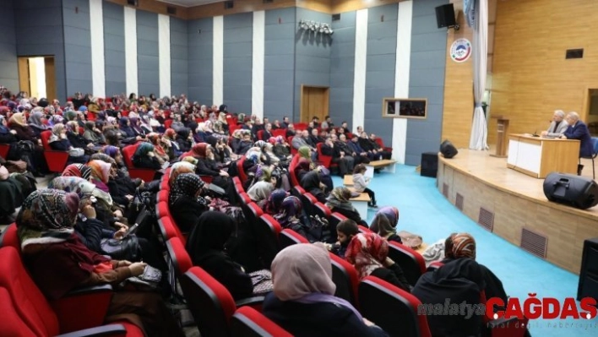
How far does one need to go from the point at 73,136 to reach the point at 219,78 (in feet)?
27.2

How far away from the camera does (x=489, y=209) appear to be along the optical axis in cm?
552

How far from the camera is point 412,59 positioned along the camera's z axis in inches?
456

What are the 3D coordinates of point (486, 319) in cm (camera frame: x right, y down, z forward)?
(103, 83, 226)

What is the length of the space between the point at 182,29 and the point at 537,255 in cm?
1368

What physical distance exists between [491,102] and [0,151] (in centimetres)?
1133

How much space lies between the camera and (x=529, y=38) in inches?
413

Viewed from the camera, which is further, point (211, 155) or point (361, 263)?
point (211, 155)

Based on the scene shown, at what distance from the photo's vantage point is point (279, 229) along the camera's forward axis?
114 inches

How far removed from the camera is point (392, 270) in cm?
256

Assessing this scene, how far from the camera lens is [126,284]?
2205 millimetres

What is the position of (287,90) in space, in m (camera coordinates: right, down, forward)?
(-0.36, -2.45, 13.05)

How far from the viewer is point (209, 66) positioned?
48.0ft

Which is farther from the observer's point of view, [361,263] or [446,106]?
[446,106]

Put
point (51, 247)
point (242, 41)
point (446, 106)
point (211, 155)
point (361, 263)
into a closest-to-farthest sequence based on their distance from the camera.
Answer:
1. point (51, 247)
2. point (361, 263)
3. point (211, 155)
4. point (446, 106)
5. point (242, 41)

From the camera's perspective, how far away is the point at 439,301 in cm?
216

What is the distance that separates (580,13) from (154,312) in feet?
36.5

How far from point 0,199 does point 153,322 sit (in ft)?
9.27

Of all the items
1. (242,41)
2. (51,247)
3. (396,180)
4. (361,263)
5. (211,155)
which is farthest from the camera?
(242,41)

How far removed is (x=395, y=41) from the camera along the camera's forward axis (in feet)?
39.0

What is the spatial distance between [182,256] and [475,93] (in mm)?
9928

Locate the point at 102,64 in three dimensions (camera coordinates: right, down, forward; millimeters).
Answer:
(-5984, -3166, 12586)

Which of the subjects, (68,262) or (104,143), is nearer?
(68,262)
